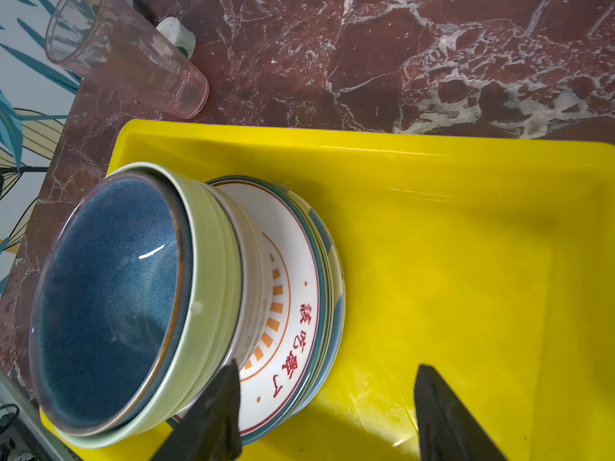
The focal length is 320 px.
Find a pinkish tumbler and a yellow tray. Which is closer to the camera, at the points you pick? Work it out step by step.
Pinkish tumbler: at (104, 41), depth ≈ 28.8 cm
Yellow tray: at (490, 235), depth ≈ 23.6 cm
Comparison: 23.6 < 28.8
Answer: yellow tray
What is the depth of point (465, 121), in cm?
26.6
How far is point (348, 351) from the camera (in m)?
0.262
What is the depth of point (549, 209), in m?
0.208
